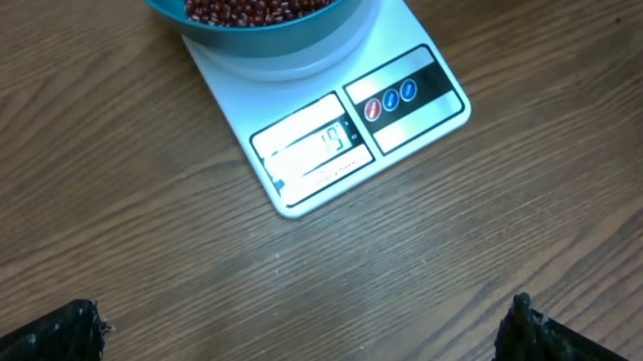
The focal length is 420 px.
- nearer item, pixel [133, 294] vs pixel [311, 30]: pixel [311, 30]
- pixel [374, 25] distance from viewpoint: 296mm
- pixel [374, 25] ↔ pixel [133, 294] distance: 249mm
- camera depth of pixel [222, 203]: 291mm
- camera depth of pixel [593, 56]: 315mm
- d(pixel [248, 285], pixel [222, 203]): 59mm
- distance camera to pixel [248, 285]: 278mm
